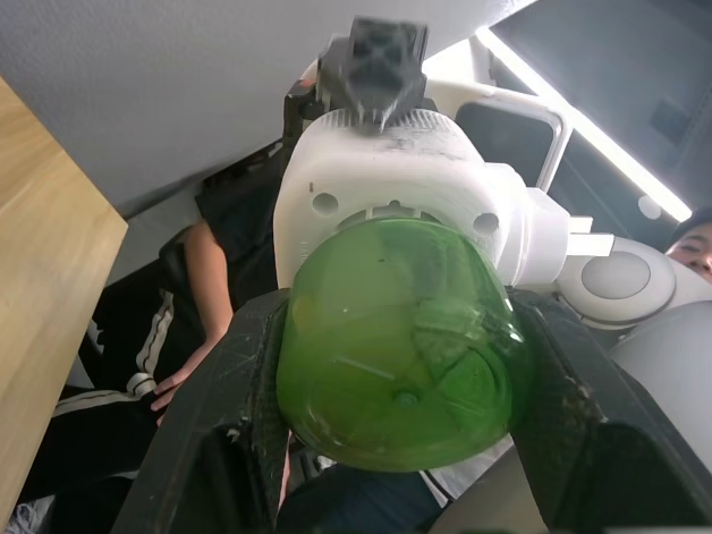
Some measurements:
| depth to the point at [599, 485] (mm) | 64 |
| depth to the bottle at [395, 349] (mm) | 67 |
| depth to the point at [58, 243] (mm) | 436 |
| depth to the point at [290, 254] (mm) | 102 |
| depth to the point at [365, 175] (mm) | 93 |
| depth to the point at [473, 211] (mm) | 104 |
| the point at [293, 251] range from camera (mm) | 102 |
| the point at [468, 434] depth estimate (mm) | 75 |
